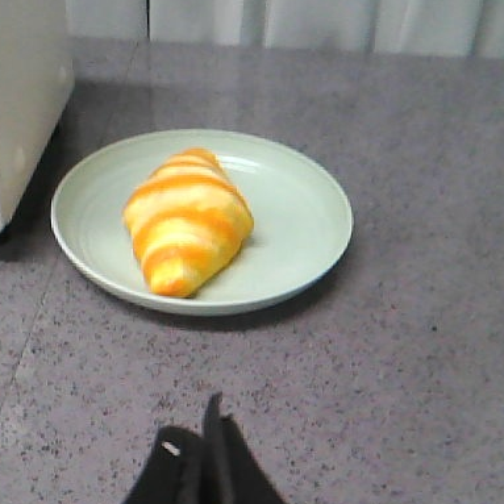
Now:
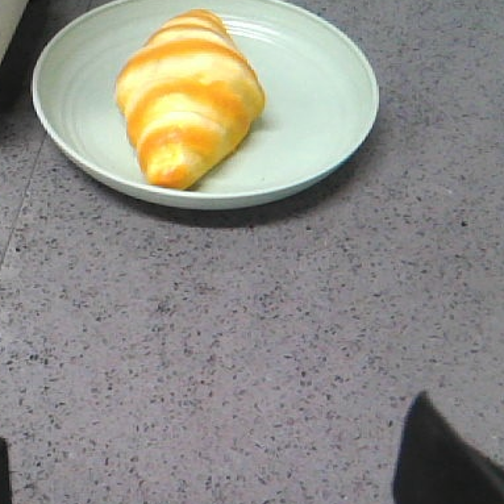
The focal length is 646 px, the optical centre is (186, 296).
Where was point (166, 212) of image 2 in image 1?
[167, 318]
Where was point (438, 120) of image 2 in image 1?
[408, 238]
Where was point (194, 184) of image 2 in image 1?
[192, 294]
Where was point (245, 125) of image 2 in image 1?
[236, 243]
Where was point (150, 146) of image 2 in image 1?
[153, 262]
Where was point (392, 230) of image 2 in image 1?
[370, 334]
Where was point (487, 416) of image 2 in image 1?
[462, 502]
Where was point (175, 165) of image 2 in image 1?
[175, 277]
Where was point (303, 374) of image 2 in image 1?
[292, 463]
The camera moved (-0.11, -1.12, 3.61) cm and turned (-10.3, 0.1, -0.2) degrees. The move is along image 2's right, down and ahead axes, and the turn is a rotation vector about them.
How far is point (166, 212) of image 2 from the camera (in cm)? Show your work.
Match in image 1: (167, 318)
Lens distortion: small
Without the rotation = (167, 318) rotated by (10.3, -0.1, 0.2) degrees = (166, 201)
Parallax in y = 201 − 212 = -11 px
Pixels from centre = 201 − 296 = -95 px
Depth = (focal length × move down − pixels from centre × move ahead) ÷ parallax = (646 × (-1.12) − (-95) × 3.61) ÷ (-11) = (-723.52 − (-342.95)) ÷ (-11) = -380.57 ÷ (-11) = 34.6 cm
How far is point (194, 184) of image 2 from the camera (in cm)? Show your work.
Match in image 1: (192, 294)
Lens distortion: small
Without the rotation = (192, 294) rotated by (10.3, -0.1, 0.2) degrees = (191, 177)
Parallax in y = 177 − 184 = -7 px, too small to triangulate
Depth by eye ≈ 35.4 cm
